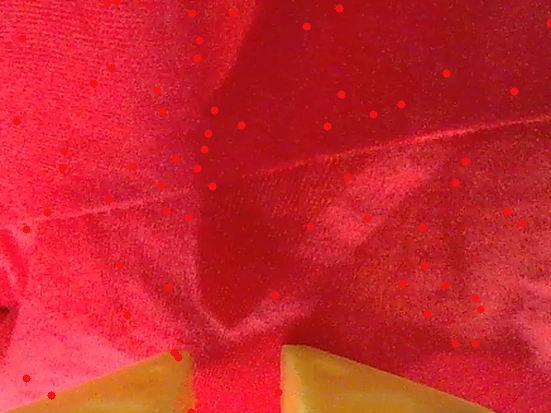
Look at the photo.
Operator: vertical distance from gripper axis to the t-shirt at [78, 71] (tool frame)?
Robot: up: 2.2 inches
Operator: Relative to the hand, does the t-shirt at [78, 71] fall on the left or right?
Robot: left
